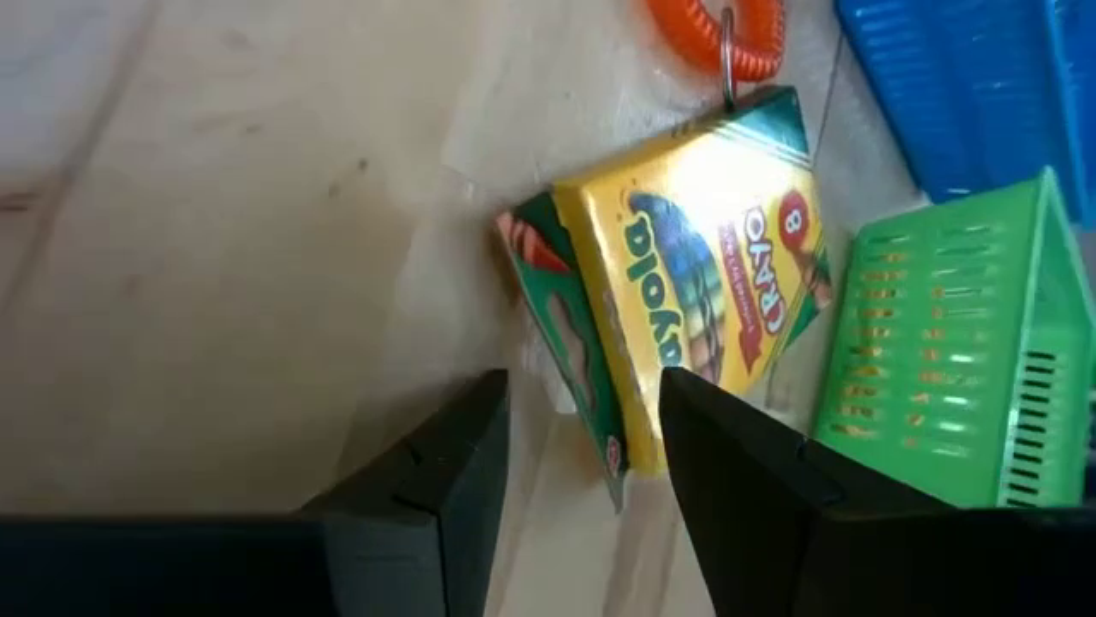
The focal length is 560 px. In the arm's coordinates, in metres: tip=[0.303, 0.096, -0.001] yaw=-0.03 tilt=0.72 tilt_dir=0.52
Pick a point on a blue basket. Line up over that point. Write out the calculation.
Blue basket: pixel (976, 62)
Going straight down, the gripper lands at: (574, 397)
Offset right in the image ≈ 0.150 m
Offset up in the image ≈ 0.100 m
Image right, in the arm's axes = (cos(yaw), sin(yaw)) = (cos(-0.03), sin(-0.03)) = (1.000, -0.030)
Image up, in the arm's axes = (-sin(yaw), cos(yaw)) = (0.030, 1.000)
Move = offset right × image right + offset up × image up = 0.150 × (1.000, -0.030) + 0.100 × (0.030, 1.000) = (0.153, 0.096) m
New position = tip + move = (0.303, 0.096) + (0.153, 0.096) = (0.456, 0.192) m
Length of the move = √(0.153² + 0.096²) = 0.181 m
Lined up before moving (within 0.02 m)? 0.181 ≥ 0.02, so no
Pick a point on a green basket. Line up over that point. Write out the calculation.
Green basket: pixel (953, 410)
Going straight down, the gripper lands at: (574, 397)
Offset right in the image ≈ 0.121 m
Offset up in the image ≈ -0.012 m
Image right, in the arm's axes = (cos(yaw), sin(yaw)) = (cos(-0.03), sin(-0.03)) = (1.000, -0.030)
Image up, in the arm's axes = (-sin(yaw), cos(yaw)) = (0.030, 1.000)
Move = offset right × image right + offset up × image up = 0.121 × (1.000, -0.030) + (-0.012) × (0.030, 1.000) = (0.121, -0.016) m
New position = tip + move = (0.303, 0.096) + (0.121, -0.016) = (0.424, 0.080) m
Length of the move = √(0.121² + (-0.016)²) = 0.122 m
Lined up before moving (within 0.02 m)? 0.122 ≥ 0.02, so no
